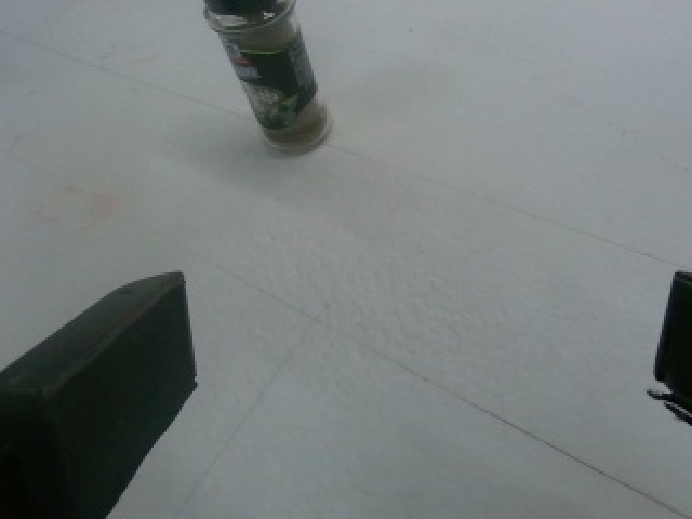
I'm checking: the spice jar at (275, 74) further than 50cm from the camera?
(A) Yes (B) No
(B)
State how much farther from the camera the spot at (409, 83) is than the spot at (552, 158).
(A) 2.5cm (B) 11.7cm (C) 5.5cm (D) 1.2cm
(C)
the spot at (422, 178) or the spot at (373, 355) nearer to camera
(A) the spot at (422, 178) (B) the spot at (373, 355)
(B)
